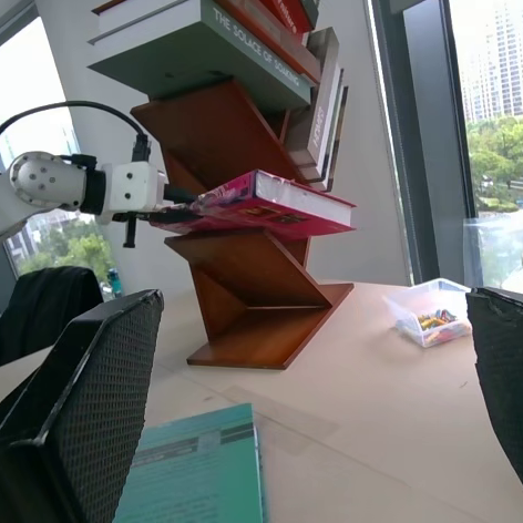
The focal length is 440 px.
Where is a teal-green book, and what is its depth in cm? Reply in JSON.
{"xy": [190, 45], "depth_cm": 41.1}
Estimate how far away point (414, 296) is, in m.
0.577
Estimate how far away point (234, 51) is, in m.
0.428
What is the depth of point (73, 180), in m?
0.426
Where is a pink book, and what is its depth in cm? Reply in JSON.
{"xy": [291, 209], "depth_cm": 47.1}
